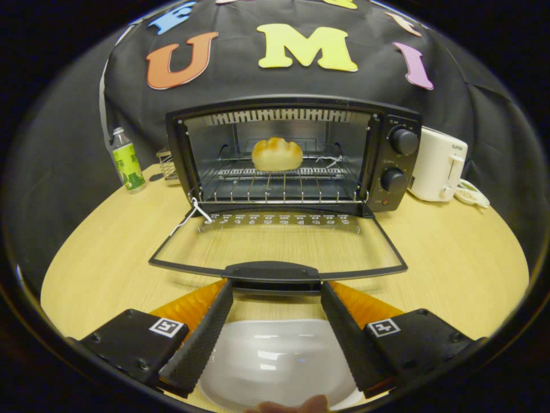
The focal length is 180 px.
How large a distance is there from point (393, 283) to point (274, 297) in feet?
0.46

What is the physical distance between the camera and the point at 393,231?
238 millimetres

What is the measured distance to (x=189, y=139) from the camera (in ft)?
0.70

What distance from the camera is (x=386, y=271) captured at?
5.44 inches

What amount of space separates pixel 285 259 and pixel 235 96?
22.91 inches

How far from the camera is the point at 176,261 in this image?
214mm

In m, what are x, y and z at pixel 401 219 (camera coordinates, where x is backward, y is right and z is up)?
(-0.259, 0.216, -0.024)

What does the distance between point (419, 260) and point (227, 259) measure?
0.26 metres

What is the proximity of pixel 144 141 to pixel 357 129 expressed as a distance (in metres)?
0.74

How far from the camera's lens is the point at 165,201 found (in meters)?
0.35

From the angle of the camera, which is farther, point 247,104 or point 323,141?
point 323,141

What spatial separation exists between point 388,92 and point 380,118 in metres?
0.54

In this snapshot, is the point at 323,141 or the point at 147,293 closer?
the point at 147,293

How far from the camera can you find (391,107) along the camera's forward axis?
6.19 inches

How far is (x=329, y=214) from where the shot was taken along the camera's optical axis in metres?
0.28

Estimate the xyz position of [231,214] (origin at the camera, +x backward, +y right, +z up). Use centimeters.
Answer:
(-29.2, -7.0, -1.5)

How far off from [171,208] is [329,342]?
0.35 metres

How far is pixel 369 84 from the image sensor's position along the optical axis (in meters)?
0.44

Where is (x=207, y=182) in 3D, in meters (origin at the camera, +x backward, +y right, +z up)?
(-0.285, -0.110, 0.045)

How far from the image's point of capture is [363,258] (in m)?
0.20

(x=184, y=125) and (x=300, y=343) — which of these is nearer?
(x=300, y=343)

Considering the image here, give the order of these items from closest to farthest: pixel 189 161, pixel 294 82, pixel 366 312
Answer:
pixel 366 312
pixel 189 161
pixel 294 82

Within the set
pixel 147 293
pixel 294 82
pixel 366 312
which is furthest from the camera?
pixel 294 82
